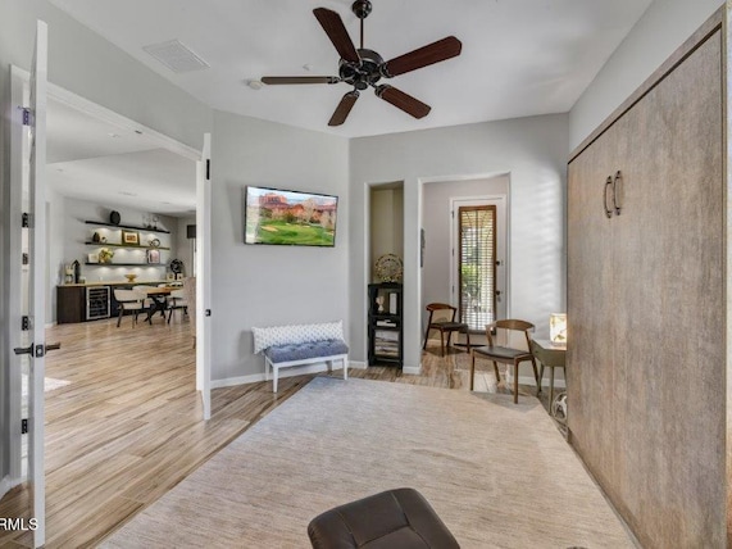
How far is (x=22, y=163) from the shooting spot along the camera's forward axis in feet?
6.42

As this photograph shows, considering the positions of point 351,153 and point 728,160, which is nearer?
point 728,160

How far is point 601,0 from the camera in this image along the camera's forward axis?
2.19m

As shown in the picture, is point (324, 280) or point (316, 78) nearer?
point (316, 78)

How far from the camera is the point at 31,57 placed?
1972 millimetres

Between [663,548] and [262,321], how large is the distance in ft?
11.6

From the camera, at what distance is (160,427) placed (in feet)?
9.15

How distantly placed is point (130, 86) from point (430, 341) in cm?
513

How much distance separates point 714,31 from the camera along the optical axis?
47.0 inches

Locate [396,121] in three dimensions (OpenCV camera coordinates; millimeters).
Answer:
(338, -1716, 3972)

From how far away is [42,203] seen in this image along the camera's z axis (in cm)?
155

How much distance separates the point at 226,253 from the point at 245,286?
0.42 m

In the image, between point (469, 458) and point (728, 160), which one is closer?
point (728, 160)

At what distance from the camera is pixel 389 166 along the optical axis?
442 cm

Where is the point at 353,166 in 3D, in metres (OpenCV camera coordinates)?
(-0.17, -1.39, 4.54)

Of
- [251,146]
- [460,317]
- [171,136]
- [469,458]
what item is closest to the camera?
[469,458]

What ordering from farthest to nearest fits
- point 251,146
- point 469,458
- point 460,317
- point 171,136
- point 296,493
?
point 460,317 → point 251,146 → point 171,136 → point 469,458 → point 296,493

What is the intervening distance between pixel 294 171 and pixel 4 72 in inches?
102

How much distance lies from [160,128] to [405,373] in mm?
3600

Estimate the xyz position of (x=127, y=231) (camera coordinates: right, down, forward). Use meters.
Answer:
(-6.44, -1.16, 9.30)

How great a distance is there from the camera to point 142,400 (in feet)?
10.9

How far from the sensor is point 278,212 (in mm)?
3998

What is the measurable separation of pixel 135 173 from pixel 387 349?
17.5 feet
